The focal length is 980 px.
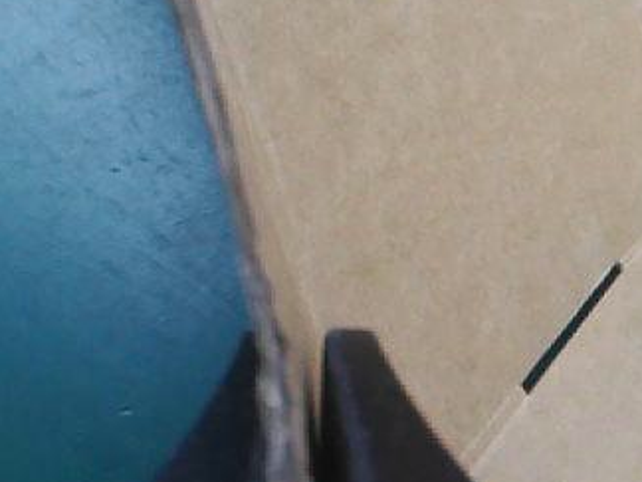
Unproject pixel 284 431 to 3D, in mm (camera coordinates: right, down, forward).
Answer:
(-3, 18, 95)

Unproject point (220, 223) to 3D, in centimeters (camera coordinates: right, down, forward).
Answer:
(-3.1, -0.6, 30.0)

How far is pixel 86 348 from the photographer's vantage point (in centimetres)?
29.4

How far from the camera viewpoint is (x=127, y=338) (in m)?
0.30

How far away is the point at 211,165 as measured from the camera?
0.985ft

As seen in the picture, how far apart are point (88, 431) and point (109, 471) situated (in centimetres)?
1.3

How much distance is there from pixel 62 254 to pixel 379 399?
21.2cm

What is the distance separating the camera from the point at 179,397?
29.7cm

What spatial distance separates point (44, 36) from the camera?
0.30 m

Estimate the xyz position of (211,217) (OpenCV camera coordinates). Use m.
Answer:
(-0.034, -0.007, 0.299)

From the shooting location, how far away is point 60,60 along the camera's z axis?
0.29 metres

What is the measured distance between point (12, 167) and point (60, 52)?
0.04 meters

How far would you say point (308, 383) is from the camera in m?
0.11

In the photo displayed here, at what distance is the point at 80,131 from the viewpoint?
29.4cm

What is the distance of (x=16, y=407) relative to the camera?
0.956 feet
